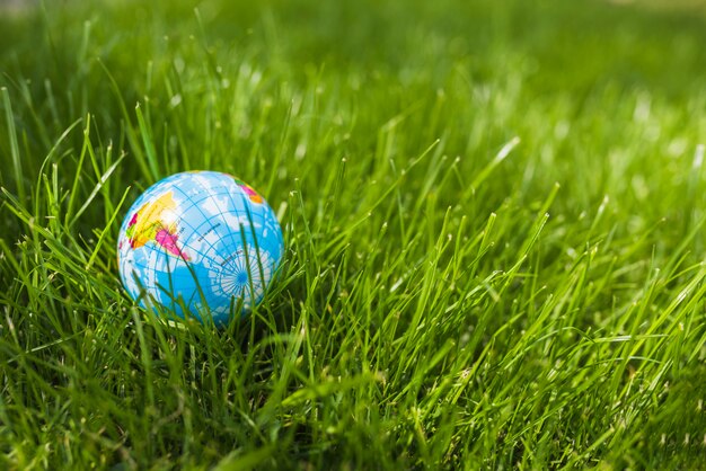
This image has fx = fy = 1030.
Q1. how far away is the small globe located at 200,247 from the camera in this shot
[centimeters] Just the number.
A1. 43.3

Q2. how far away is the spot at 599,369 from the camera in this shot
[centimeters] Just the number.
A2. 44.1

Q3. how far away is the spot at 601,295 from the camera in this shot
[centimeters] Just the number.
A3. 52.1

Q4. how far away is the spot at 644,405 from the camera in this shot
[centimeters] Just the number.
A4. 43.2

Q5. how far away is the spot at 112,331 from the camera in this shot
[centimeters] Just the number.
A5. 43.0

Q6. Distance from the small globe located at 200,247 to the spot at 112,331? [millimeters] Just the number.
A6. 51

